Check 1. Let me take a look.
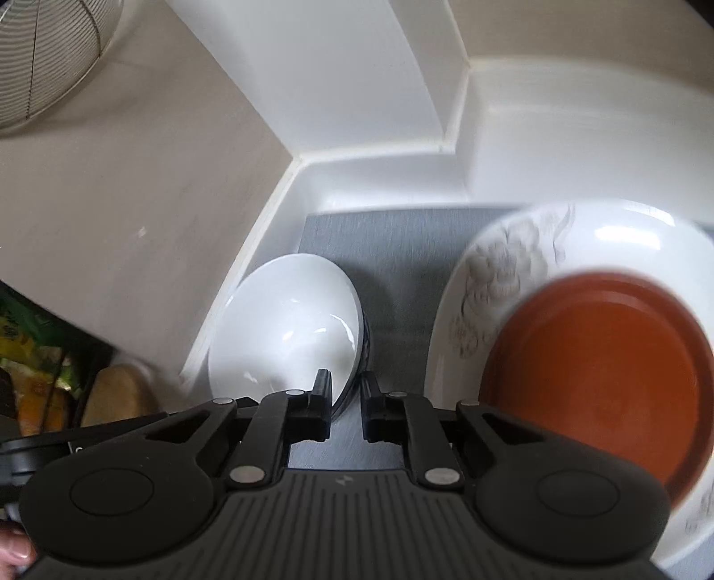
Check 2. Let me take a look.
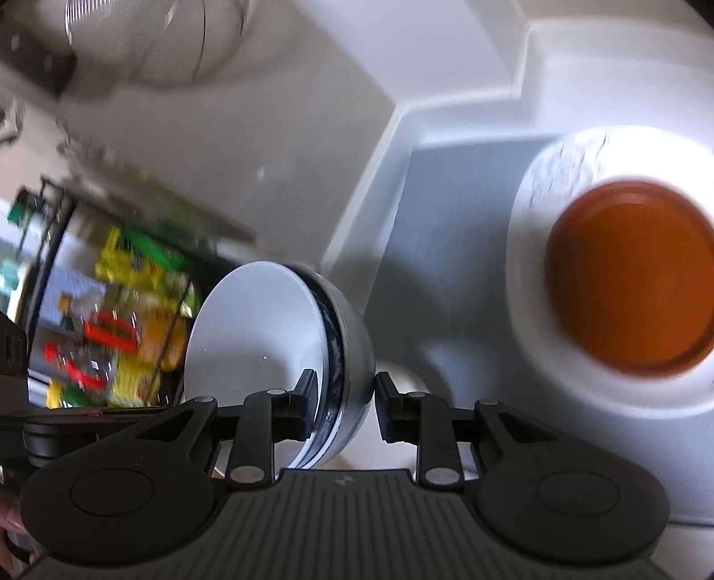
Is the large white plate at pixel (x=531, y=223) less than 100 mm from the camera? no
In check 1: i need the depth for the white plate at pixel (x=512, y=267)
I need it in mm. 183 mm
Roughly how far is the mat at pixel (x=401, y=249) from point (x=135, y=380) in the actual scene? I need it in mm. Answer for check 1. 338 mm
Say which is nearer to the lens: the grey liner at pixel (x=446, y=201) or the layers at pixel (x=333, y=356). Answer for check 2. the layers
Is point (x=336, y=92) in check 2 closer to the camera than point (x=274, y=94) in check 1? no
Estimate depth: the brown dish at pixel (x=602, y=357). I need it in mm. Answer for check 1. 147 mm
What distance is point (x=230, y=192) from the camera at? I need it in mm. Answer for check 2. 246 mm
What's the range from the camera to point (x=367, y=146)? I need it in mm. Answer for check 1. 255 mm
